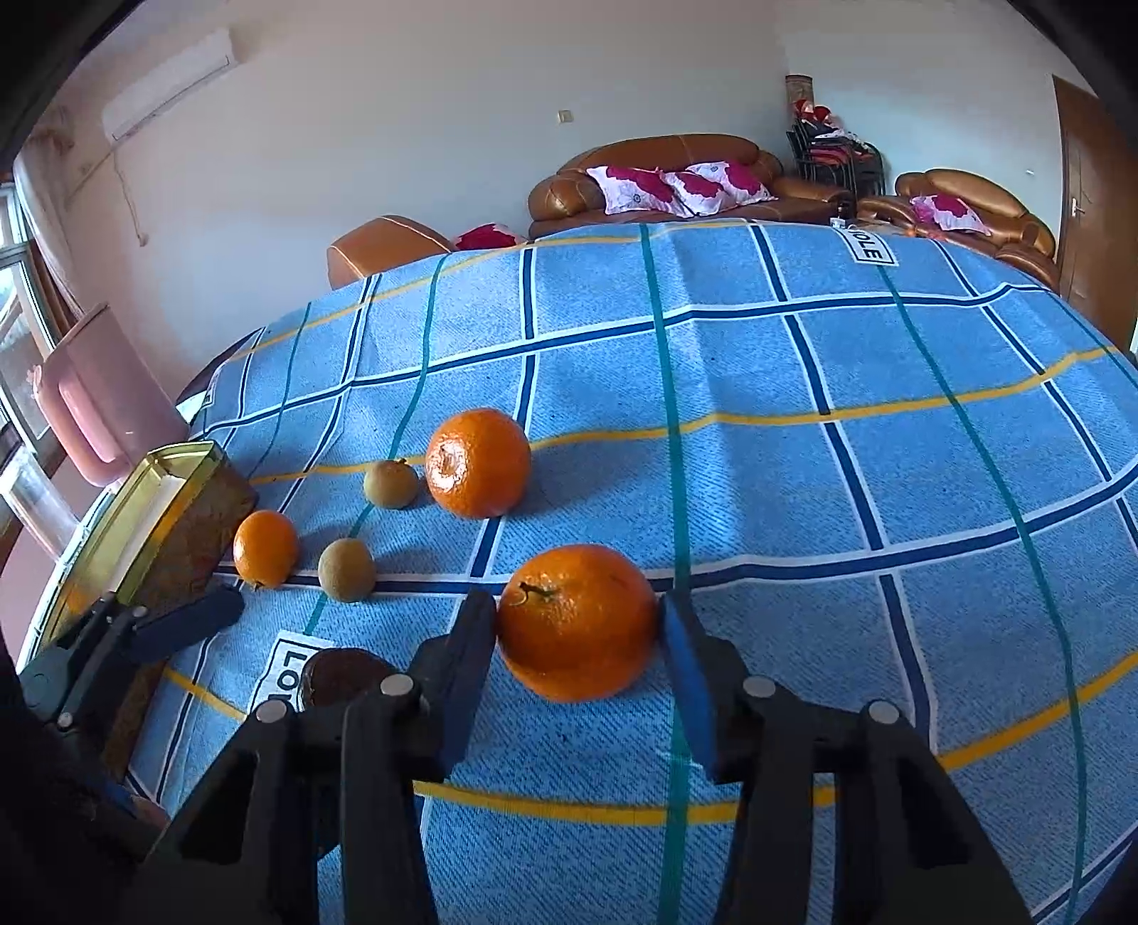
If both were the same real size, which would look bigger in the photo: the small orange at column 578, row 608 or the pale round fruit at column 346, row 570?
The small orange.
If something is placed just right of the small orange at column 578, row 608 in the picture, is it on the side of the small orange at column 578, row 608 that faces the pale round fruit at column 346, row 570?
No.
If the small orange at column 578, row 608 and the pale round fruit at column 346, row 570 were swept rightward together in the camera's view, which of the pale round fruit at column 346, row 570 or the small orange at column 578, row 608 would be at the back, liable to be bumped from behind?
The pale round fruit.
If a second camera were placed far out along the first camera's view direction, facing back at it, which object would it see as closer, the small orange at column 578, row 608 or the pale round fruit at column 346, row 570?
The pale round fruit.
